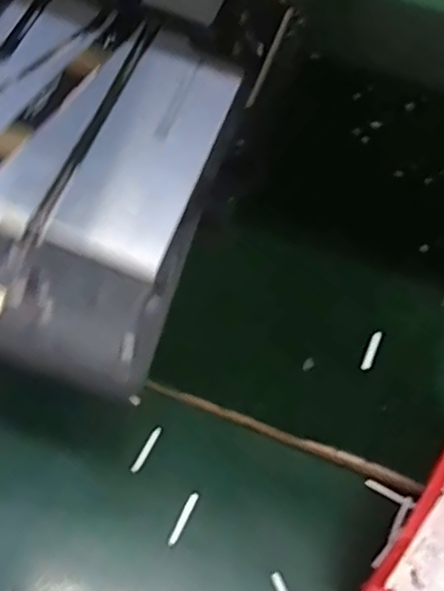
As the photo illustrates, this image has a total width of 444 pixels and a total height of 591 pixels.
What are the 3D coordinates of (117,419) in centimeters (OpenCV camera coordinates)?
(-7.2, 8.1, 41.3)

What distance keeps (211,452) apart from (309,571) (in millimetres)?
87

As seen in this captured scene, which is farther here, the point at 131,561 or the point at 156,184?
the point at 131,561

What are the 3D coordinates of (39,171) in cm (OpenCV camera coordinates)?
(-8.5, -5.7, 27.2)

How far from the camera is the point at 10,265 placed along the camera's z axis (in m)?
0.251

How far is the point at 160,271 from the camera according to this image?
26.3 cm

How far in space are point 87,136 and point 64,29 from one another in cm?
7.1

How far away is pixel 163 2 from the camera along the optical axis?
328 millimetres

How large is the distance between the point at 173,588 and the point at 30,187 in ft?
0.829

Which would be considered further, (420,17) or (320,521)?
(420,17)

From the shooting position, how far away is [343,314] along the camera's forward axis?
0.472m

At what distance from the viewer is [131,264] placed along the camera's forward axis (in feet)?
0.857

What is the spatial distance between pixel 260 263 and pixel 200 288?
0.055 metres

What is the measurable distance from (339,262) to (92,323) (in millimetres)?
287

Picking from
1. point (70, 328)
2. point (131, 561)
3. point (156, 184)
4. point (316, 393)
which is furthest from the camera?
point (316, 393)

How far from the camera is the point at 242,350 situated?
445 millimetres

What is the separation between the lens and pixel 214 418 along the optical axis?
41.9cm

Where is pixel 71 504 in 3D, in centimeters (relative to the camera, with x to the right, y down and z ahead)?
(-9.8, 13.2, 39.6)

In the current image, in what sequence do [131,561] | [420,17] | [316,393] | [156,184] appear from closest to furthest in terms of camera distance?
[156,184], [131,561], [316,393], [420,17]

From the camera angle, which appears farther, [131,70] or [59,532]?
[59,532]

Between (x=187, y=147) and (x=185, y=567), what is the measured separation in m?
0.249

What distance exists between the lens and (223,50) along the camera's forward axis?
1.052 ft

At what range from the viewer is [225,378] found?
1.421 ft
